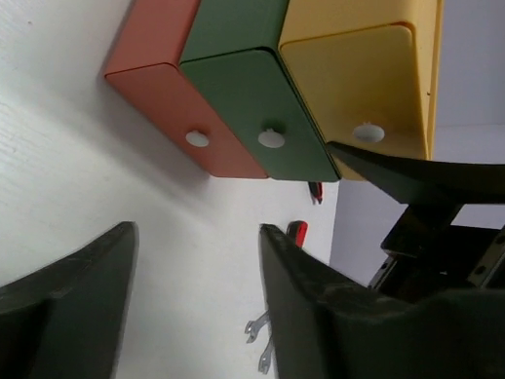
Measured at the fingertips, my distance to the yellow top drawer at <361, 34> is 0.137 m.
